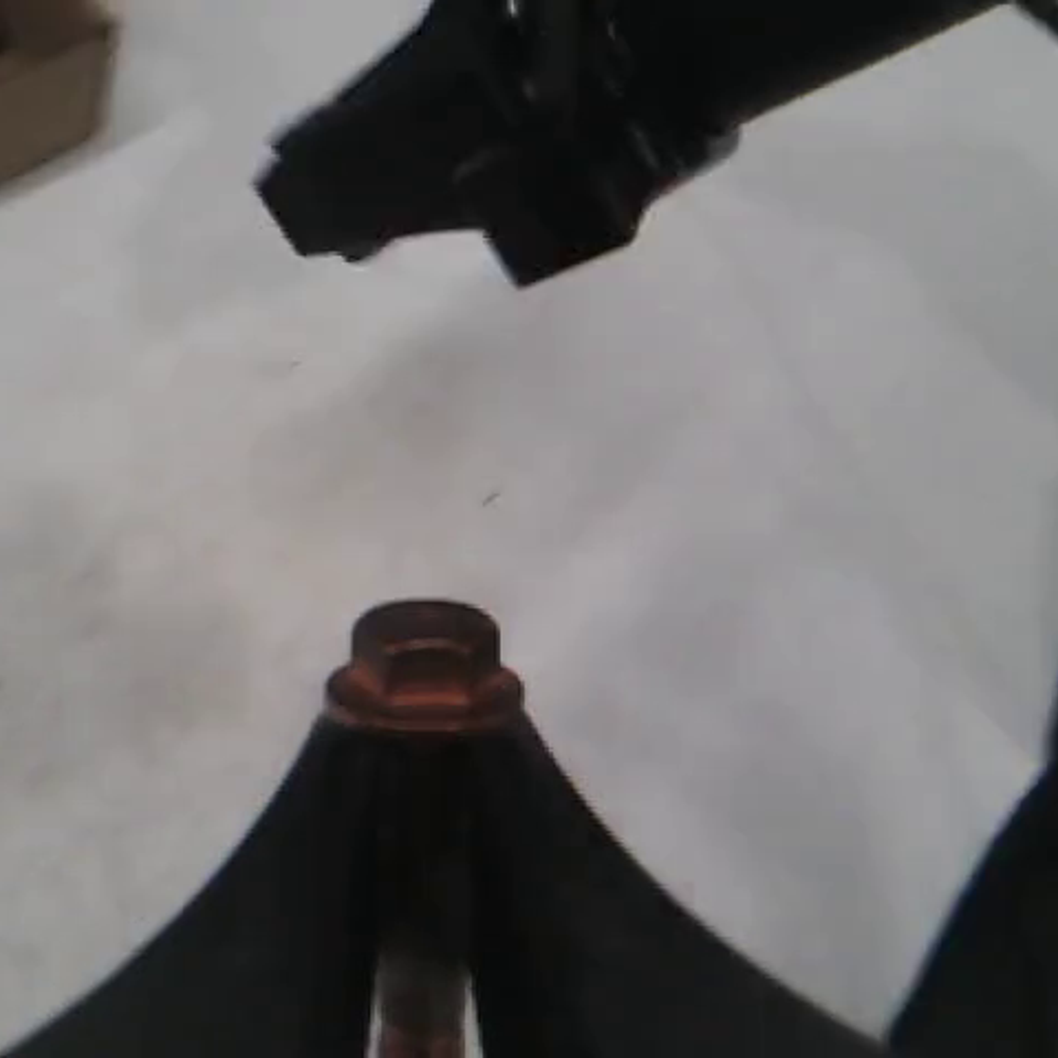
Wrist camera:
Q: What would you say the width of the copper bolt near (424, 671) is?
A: approximately 1.6cm
